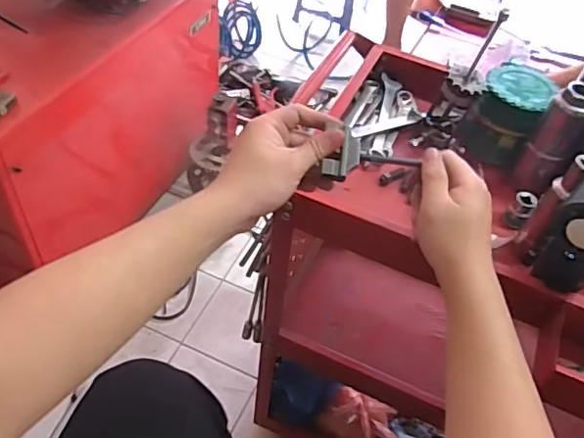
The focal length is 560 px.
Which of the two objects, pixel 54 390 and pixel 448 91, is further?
pixel 448 91

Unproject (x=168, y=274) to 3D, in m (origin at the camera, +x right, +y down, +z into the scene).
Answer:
(-0.104, 0.047, 0.461)

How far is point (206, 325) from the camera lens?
134.6cm

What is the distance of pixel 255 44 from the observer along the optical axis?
7.178 ft

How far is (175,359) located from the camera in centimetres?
124.9

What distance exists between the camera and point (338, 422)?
1.035 m

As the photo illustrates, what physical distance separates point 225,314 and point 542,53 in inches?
59.99

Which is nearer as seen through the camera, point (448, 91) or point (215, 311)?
point (448, 91)

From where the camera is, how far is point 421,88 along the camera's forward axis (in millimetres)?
869

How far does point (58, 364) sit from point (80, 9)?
1.149 meters

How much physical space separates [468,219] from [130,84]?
1.271m

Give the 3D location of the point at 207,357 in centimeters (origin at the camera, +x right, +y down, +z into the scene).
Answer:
(-20.0, 32.4, 128.9)

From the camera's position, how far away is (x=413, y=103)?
0.842 metres

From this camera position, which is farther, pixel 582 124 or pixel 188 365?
pixel 188 365

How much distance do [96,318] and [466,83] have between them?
529mm

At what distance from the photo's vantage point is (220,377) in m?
1.243

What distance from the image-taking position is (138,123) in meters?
1.617

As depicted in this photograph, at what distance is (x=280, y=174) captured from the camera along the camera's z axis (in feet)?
1.645

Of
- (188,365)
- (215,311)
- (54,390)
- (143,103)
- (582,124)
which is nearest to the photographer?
(54,390)

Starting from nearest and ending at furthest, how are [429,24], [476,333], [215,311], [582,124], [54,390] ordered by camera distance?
[54,390], [476,333], [582,124], [215,311], [429,24]

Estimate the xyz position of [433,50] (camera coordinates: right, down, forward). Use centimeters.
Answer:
(51.0, -60.7, 204.4)

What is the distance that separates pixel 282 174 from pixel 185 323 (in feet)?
3.008

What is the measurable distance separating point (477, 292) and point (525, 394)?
8.9 cm
